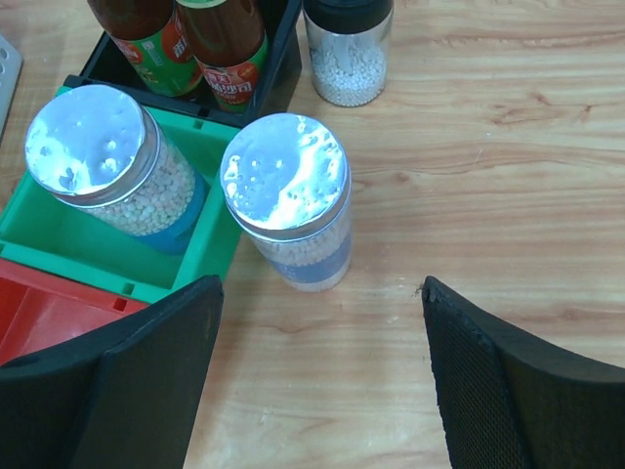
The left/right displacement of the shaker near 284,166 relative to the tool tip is 0.6 in left.
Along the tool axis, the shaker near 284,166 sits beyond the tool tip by 2.3 in.
